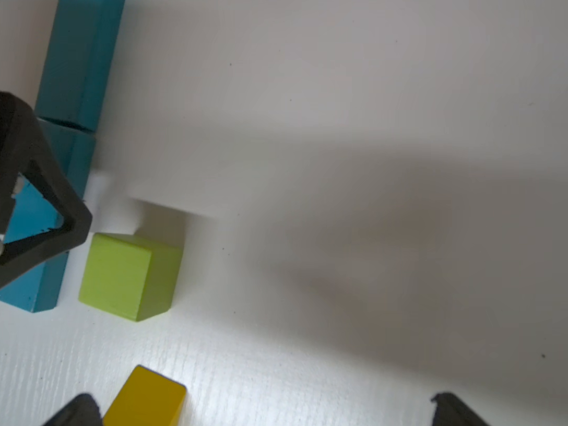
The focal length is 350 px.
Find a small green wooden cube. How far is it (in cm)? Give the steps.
Pixel: (131, 267)
Edges: (85, 266), (174, 288)
Size in pixels = sqrt((174 - 85)**2 + (288 - 266)**2) = 92 px
Physical size ~ 4.1 cm
Distance = focal length * physical size / size in pixels = 350 * 4.1 / 92 = 15.6 cm
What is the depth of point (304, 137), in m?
0.168
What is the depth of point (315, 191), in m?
0.165
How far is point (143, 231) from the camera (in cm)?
18.1
